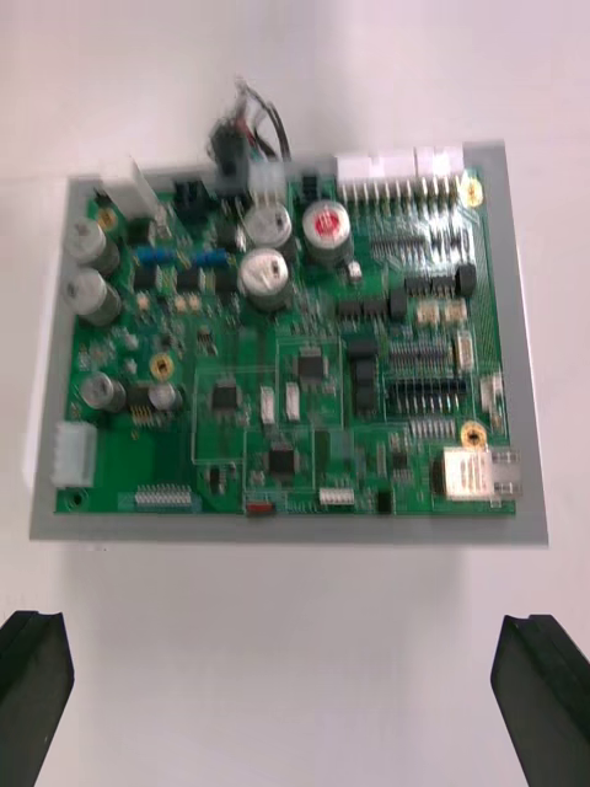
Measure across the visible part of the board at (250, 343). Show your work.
Actual size ~ 17.3 cm
Endpoints: (73, 343), (499, 343)
Size in pixels = 499 - 73 = 426 px
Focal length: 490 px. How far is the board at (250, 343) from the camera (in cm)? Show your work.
Distance = focal length * actual size / size in pixels = 490 * 17.3 / 426 = 19.9 cm
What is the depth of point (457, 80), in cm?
37.7
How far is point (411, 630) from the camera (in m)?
0.29
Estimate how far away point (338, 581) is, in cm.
30.5
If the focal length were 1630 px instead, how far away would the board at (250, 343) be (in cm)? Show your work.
Distance = focal length * actual size / size in pixels = 1630 * 17.3 / 426 = 66.2 cm
